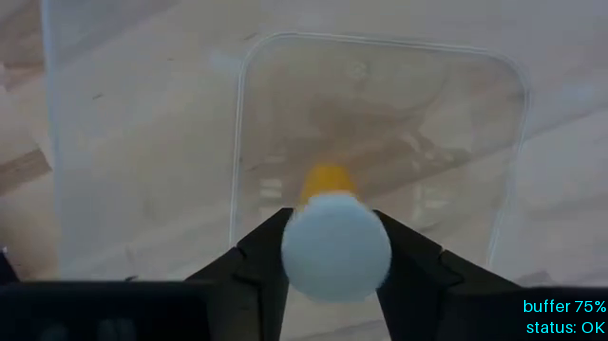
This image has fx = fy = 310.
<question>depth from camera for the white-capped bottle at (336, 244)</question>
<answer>About 7.5 centimetres from the camera.</answer>
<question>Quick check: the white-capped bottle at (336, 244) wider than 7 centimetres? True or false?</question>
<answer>False</answer>
